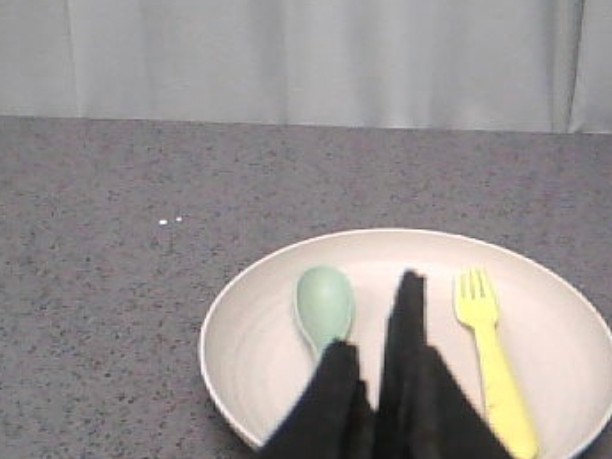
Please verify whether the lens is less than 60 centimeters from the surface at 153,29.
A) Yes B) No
B
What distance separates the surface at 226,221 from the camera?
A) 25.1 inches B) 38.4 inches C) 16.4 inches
A
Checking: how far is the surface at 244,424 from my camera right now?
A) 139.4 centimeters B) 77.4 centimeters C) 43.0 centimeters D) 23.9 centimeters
C
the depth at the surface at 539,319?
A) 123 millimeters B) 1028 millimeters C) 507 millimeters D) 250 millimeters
C
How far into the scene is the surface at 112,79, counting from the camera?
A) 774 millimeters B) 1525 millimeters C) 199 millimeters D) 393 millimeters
A
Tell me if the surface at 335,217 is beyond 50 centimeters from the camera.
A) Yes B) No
A
